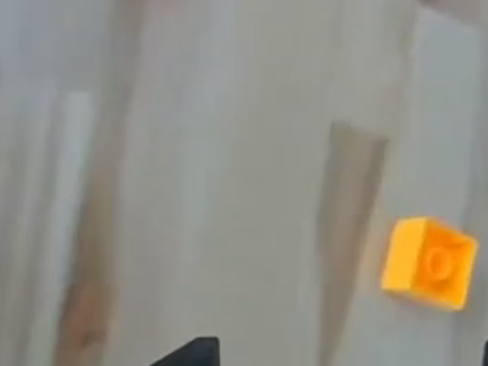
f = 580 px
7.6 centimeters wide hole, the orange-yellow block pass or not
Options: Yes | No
Yes
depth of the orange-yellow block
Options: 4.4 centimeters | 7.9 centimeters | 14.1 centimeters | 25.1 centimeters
25.1 centimeters
